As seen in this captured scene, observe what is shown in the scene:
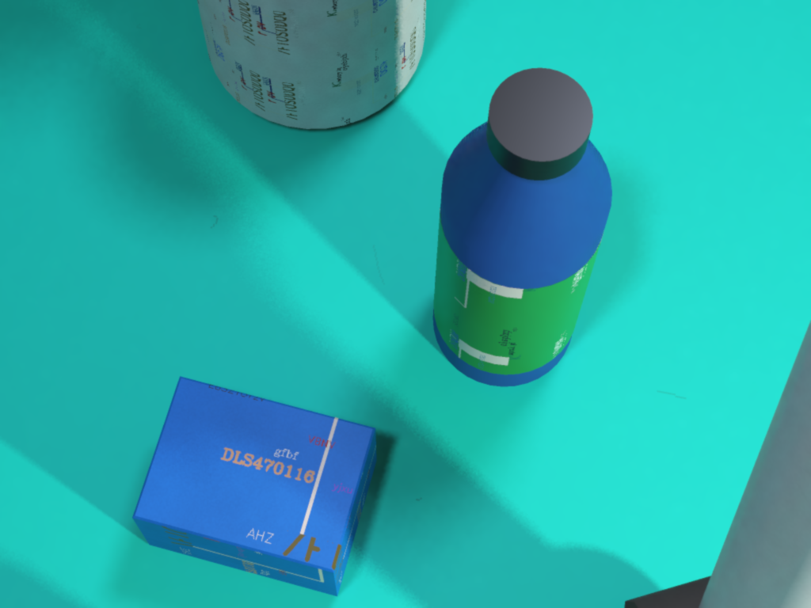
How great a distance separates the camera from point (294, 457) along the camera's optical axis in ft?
1.896

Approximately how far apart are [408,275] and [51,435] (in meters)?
0.148

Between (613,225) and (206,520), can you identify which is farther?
(613,225)

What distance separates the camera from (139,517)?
0.570 m

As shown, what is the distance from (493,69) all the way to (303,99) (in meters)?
0.087

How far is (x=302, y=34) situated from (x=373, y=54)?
0.037 metres

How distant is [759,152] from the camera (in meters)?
0.669

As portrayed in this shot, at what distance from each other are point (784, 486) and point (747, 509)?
32mm

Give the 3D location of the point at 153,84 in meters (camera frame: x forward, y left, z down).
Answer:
(0.678, 0.102, -0.089)

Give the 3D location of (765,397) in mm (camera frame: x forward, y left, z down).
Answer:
(634, -136, 35)

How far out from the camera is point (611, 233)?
657 mm

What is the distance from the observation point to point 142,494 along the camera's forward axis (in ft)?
1.880

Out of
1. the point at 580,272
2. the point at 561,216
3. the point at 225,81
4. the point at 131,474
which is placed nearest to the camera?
the point at 561,216

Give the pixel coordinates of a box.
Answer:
[257,485]

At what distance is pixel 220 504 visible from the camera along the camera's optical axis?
57.2 centimetres

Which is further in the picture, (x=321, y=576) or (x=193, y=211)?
(x=193, y=211)

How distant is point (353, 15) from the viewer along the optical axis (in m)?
0.589

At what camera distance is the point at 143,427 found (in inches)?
24.71
